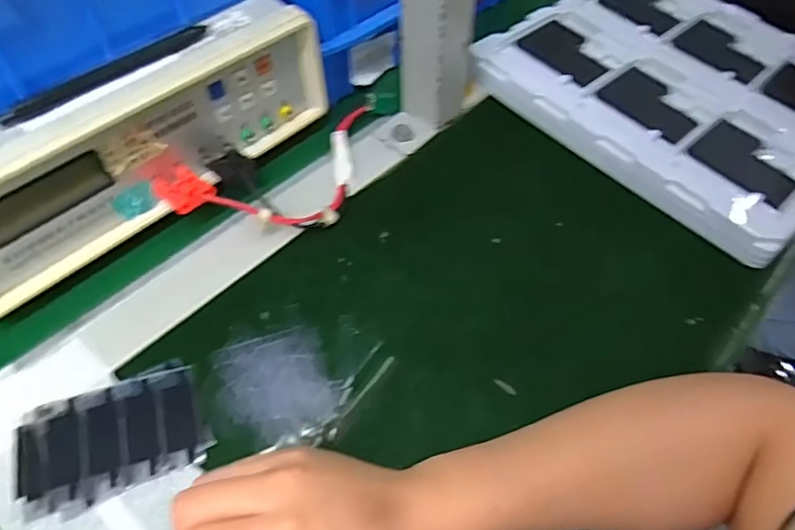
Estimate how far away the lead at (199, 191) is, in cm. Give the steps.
Endpoints: (148, 165), (371, 109)
Actual span ≈ 17.4 cm
Span in pixels = √((371 − 148)² + (165 − 109)²) = 230 px
Focal length ≈ 560 px
Distance = focal length × actual span / span in pixels = 560 × 17.4 / 230 = 42.4 cm
